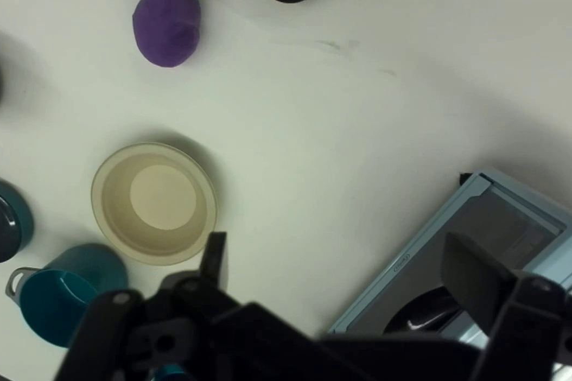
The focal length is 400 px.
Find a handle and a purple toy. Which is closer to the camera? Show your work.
Handle: at (25, 270), depth ≈ 48.3 cm
Purple toy: at (165, 18), depth ≈ 39.3 cm
Comparison: 39.3 < 48.3
Answer: purple toy
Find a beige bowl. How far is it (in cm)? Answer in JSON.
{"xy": [153, 191], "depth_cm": 51.6}
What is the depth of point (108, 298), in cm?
10.7
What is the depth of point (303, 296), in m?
0.54
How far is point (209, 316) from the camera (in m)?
0.10
